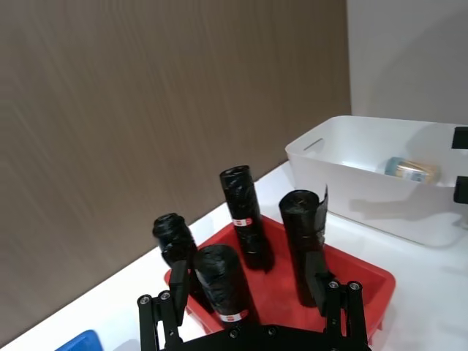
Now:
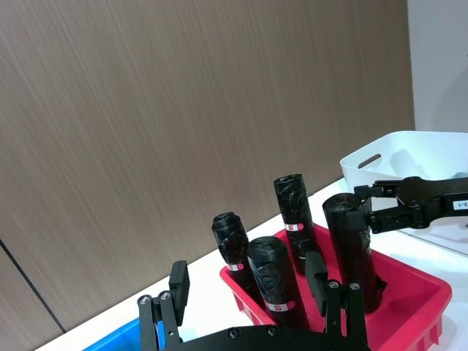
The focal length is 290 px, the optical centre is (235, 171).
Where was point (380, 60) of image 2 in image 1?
[321, 42]
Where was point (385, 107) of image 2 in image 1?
[325, 91]
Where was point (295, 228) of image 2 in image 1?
[244, 223]
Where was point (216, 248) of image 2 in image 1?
[159, 244]
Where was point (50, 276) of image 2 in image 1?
out of view
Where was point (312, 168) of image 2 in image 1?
[257, 154]
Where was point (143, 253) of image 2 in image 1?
[74, 259]
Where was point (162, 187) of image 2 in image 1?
[92, 184]
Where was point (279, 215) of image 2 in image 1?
[225, 203]
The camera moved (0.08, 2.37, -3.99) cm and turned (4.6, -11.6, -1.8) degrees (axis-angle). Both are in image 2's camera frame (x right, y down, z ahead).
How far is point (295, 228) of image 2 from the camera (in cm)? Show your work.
Same point in image 1: (244, 223)
Lens distortion: small
Without the rotation = (244, 223) rotated by (-4.6, 11.6, 1.8) degrees = (303, 250)
Shift in y = 250 - 228 = 22 px
Pixels from centre = 250 - 171 = 79 px
Depth = (focal length * move down - pixels from centre * move ahead) / shift = (290 * 2.37 - 79 * (-3.99)) / 22 = (687.3 - (-315.21)) / 22 = 1002.51 / 22 = 45.6 cm
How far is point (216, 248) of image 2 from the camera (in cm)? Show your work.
Same point in image 1: (159, 244)
Lens distortion: small
Without the rotation = (159, 244) rotated by (-4.6, 11.6, 1.8) degrees = (216, 265)
Shift in y = 265 - 248 = 17 px
Pixels from centre = 265 - 171 = 94 px
Depth = (focal length * move down - pixels from centre * move ahead) / shift = (290 * 2.37 - 94 * (-3.99)) / 17 = (687.3 - (-375.06)) / 17 = 1062.36 / 17 = 62.5 cm
